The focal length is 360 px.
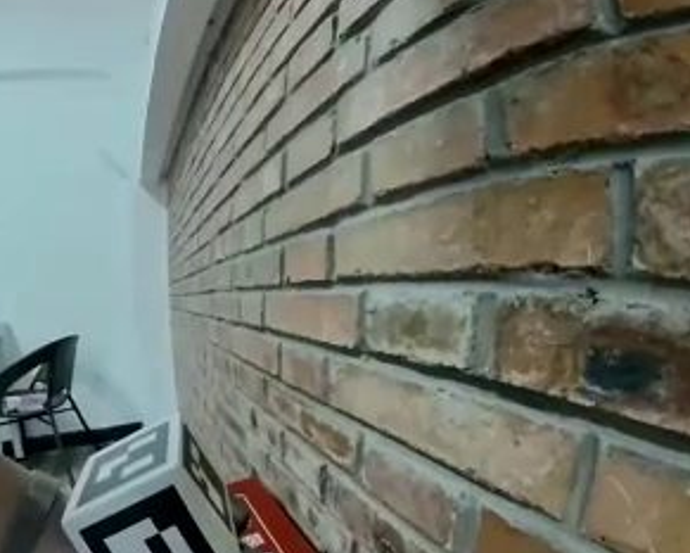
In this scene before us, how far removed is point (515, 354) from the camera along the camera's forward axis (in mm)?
174

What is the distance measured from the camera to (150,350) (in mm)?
1823

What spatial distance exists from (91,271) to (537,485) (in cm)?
215.9

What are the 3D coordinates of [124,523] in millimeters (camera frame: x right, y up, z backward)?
(-97, -99, -114)

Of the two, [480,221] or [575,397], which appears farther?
[480,221]

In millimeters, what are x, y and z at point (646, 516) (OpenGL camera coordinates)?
(131, -90, -102)

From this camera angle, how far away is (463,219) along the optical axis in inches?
8.44

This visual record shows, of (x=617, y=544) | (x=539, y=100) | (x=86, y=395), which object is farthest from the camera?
(x=86, y=395)

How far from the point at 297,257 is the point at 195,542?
1.047 feet

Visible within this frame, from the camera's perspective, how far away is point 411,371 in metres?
0.240

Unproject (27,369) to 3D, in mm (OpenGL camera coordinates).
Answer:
(-1361, -294, -1211)

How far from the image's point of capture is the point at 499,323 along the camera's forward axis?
18.5cm

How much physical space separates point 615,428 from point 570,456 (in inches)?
1.05

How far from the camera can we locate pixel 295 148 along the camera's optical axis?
43.3 centimetres

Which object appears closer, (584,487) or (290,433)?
(584,487)

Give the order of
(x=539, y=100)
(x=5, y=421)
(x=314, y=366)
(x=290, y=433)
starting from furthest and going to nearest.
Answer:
(x=5, y=421), (x=290, y=433), (x=314, y=366), (x=539, y=100)

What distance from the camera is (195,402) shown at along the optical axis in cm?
114.2

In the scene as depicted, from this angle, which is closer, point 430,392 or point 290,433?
point 430,392

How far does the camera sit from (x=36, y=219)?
5.369ft

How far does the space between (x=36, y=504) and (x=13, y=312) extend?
2123mm

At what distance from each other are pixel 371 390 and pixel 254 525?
24.9 cm

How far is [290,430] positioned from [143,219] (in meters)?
1.866

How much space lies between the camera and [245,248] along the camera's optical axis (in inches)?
23.18
